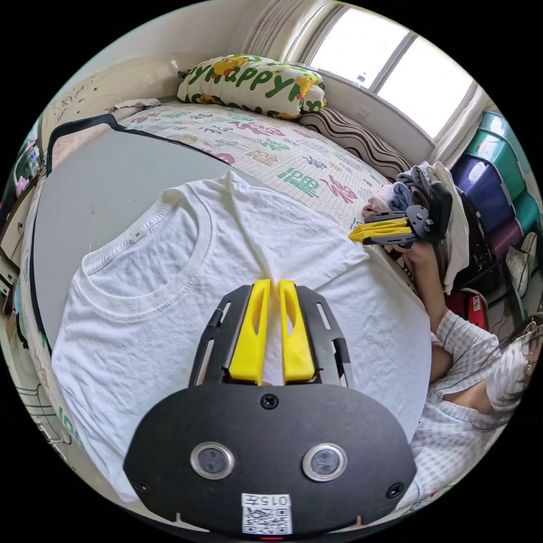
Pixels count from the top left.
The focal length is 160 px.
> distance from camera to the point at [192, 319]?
Seen from the camera, the point at [192, 319] lies at a depth of 15 centimeters.
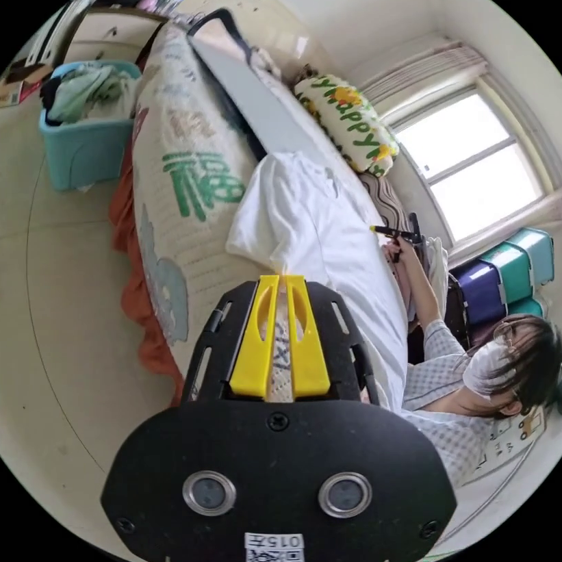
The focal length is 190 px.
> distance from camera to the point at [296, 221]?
Seen from the camera, the point at [296, 221] lies at a depth of 25 centimeters.
